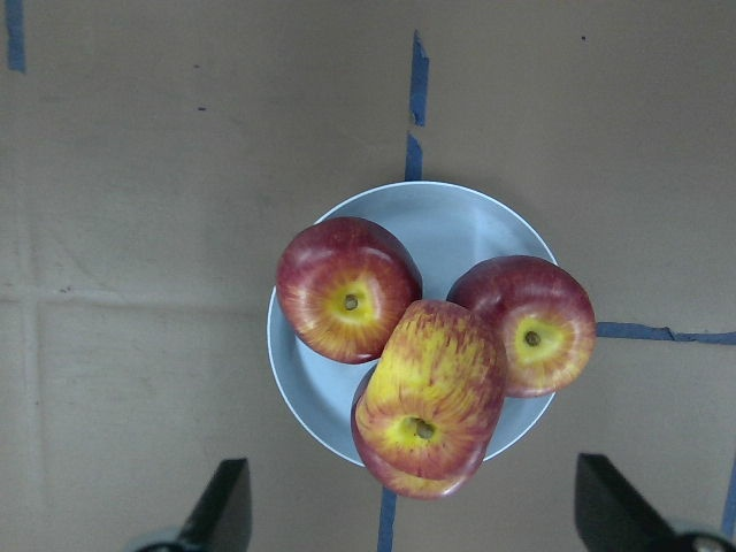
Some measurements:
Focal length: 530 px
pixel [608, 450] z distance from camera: 354 mm.
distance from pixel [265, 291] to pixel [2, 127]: 181 mm.
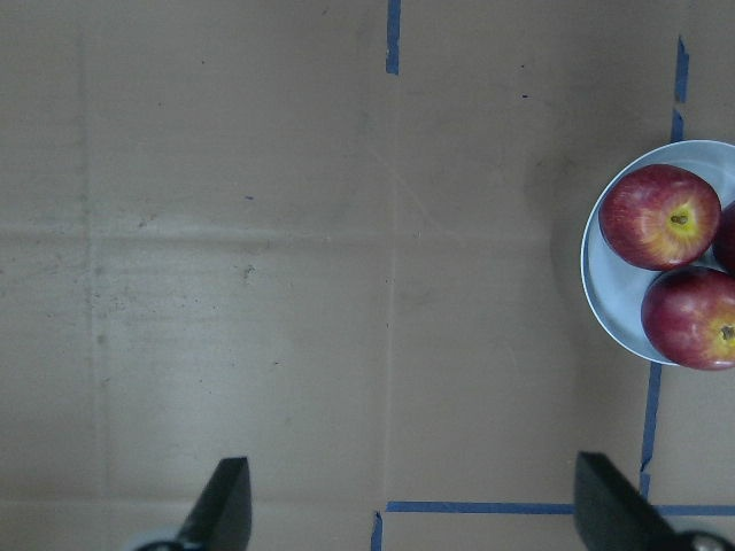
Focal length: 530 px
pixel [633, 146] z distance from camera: 435 mm.
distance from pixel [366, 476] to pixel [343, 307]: 153 mm.
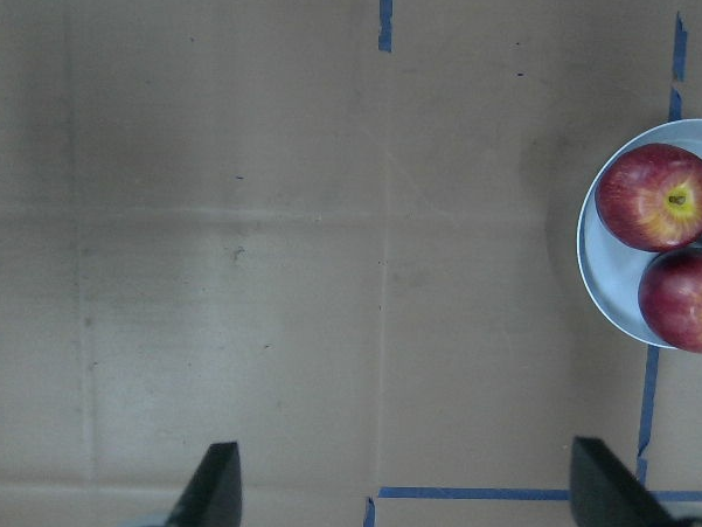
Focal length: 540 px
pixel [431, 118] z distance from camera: 430 mm.
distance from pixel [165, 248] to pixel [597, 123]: 363 mm.
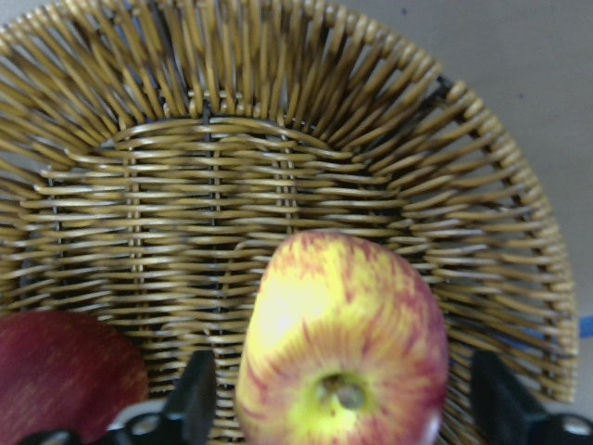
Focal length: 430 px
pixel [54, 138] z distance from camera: 165 mm.
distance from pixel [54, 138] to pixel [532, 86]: 188 mm.
